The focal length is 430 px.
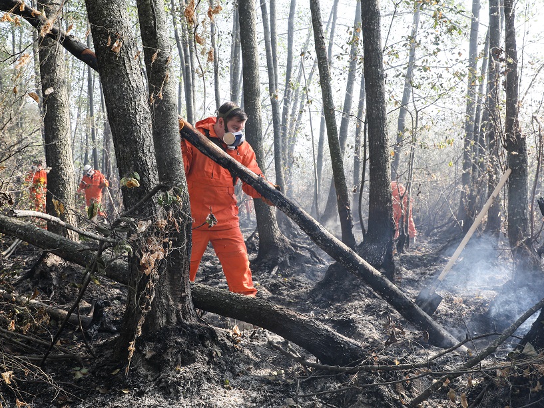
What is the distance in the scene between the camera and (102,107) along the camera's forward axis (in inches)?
738

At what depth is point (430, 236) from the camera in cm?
1167

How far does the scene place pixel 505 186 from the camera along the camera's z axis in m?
6.56

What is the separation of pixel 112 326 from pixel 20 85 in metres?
1.90

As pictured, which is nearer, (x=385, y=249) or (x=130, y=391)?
(x=130, y=391)

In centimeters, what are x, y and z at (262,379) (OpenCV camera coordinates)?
(-7, 119, 290)

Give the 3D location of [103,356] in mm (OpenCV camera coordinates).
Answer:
(-1072, 971, 2741)

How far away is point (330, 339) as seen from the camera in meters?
2.97

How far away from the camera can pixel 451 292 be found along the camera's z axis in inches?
211

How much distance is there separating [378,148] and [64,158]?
3.57 metres

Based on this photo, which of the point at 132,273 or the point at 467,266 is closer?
the point at 132,273

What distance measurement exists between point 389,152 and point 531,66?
7.89 feet

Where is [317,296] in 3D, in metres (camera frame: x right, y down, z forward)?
(0.52, 1.06, 4.89)

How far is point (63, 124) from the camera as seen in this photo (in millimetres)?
4757

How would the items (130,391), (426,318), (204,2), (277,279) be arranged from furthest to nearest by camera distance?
(204,2), (277,279), (426,318), (130,391)

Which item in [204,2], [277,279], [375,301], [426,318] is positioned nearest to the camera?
[426,318]

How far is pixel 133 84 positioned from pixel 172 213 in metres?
0.79

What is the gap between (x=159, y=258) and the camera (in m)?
2.40

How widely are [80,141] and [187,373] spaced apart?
1081 inches

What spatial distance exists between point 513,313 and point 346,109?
34.3 ft

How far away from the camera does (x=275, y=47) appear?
12.1m

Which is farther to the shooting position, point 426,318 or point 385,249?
point 385,249

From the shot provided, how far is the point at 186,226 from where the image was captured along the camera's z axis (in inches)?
110
